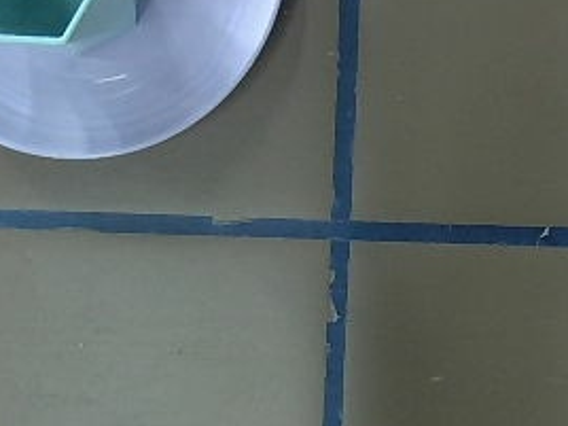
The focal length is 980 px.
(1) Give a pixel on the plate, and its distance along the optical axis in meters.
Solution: (x=191, y=32), 0.49 meters
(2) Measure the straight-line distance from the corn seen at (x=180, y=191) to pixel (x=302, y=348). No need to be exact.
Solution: I can't find the corn in this picture.
